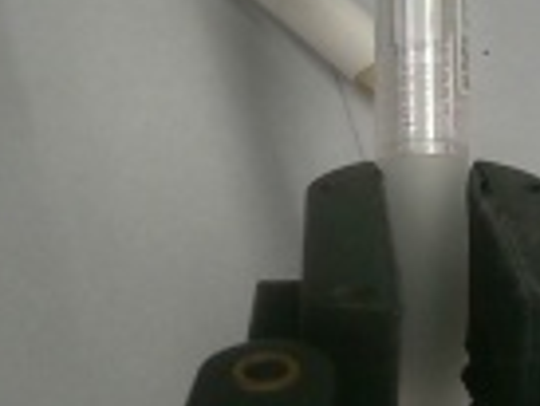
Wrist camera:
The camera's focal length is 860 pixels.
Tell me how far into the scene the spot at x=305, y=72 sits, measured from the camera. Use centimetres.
I'd say 18.3 cm.
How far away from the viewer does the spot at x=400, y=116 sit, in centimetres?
I'd estimate 8.8 cm.
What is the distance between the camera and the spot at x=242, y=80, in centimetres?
Close to 18.3 cm.
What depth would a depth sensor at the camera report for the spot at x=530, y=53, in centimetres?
I'd say 18.3 cm.
